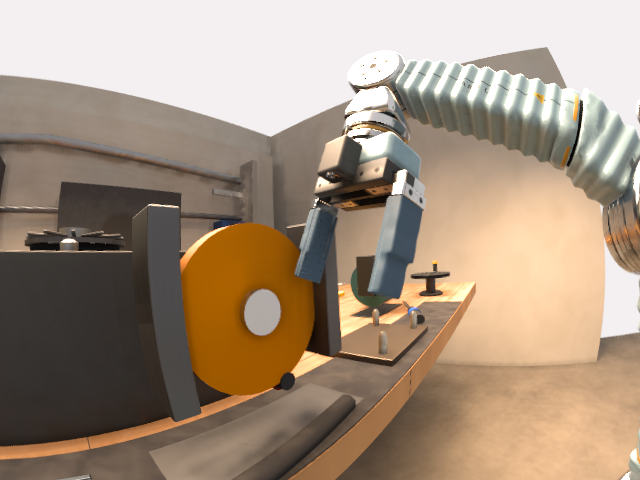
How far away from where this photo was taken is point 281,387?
0.823ft

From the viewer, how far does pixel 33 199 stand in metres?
1.07

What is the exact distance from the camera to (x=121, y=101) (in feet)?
5.78

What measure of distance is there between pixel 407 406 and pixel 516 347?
3.297 feet

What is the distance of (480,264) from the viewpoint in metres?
1.77

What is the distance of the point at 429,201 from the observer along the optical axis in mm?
2041

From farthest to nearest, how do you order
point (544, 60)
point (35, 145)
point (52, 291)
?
point (544, 60)
point (35, 145)
point (52, 291)

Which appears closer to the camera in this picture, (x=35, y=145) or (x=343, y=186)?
(x=343, y=186)

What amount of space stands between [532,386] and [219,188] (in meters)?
3.10

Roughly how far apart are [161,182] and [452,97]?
7.684 ft

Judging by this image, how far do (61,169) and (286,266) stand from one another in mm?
2207

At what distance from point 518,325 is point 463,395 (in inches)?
27.73

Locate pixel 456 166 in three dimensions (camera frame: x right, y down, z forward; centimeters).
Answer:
(110.1, -59.3, 188.8)

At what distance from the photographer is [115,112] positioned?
1.73 meters

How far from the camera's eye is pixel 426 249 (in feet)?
6.74

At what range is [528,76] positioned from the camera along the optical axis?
4.613ft

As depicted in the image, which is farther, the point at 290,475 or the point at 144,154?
the point at 144,154

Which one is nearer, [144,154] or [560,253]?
[560,253]

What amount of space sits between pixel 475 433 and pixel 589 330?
1.26 m

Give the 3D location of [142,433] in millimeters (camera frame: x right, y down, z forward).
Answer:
(-206, 225, 200)

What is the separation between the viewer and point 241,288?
0.23 meters

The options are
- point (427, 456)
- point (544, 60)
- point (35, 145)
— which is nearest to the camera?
point (427, 456)

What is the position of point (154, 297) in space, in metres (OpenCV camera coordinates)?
(-0.110, 0.038, 0.150)
